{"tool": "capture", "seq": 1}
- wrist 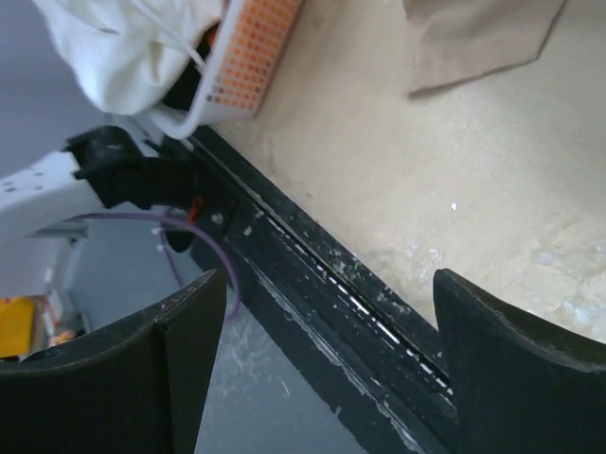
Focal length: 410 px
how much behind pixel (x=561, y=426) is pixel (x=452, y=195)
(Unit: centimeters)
27.9 cm
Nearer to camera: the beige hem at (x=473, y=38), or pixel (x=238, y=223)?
the beige hem at (x=473, y=38)
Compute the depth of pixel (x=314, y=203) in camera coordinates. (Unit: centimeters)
44.6 cm
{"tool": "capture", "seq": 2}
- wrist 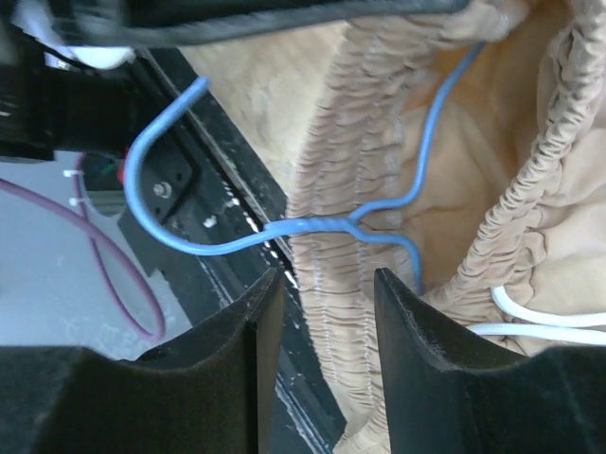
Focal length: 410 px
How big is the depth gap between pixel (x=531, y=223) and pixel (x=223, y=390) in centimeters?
11.4 cm
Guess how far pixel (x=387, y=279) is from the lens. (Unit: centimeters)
12.6 cm
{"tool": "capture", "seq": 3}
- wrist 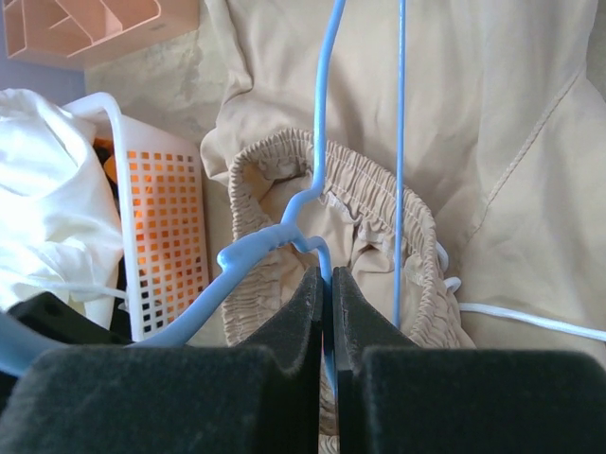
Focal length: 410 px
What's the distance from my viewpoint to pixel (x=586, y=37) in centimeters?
20.1 cm
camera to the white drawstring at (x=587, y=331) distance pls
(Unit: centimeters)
18.6 cm
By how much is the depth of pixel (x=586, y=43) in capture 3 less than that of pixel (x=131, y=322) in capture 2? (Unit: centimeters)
19.4 cm
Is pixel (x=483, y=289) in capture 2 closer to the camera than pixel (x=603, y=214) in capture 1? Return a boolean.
true
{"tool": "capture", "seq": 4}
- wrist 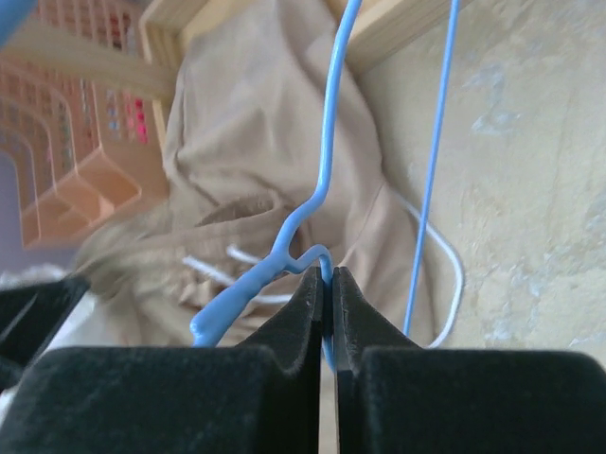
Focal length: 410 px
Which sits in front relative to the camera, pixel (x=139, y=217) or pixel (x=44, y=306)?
pixel (x=44, y=306)
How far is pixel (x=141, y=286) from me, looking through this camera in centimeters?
46.4 cm
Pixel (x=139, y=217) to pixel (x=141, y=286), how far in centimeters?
23.2 cm
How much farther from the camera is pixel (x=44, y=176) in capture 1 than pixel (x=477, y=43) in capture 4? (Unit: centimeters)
12.7 cm
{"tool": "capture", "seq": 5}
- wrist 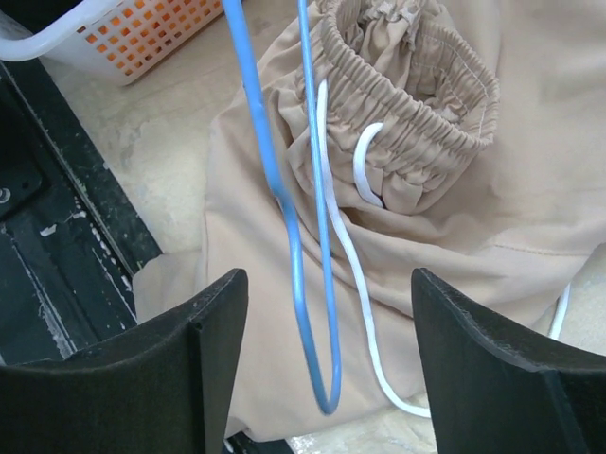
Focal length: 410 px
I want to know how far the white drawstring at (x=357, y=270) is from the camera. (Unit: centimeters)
23.2 cm
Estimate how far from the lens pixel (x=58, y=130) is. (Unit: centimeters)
38.5 cm
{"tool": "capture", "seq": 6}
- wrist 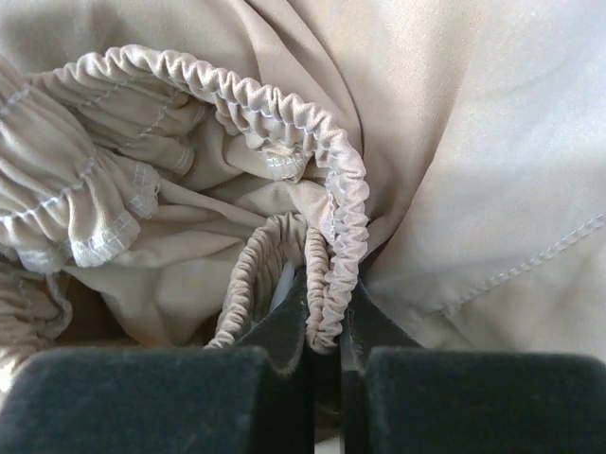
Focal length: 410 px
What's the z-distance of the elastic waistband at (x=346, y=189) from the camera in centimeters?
10.7 cm
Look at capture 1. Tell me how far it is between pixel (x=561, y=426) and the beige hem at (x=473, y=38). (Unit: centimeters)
32.8 cm
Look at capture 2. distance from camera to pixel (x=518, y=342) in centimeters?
19.6 cm
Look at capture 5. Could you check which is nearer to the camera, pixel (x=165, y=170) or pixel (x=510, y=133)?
pixel (x=510, y=133)
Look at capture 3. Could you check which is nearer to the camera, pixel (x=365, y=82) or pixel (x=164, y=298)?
pixel (x=365, y=82)
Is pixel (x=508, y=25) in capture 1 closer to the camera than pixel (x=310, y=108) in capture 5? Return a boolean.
false
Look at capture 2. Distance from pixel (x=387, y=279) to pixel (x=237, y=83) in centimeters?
22.8 cm
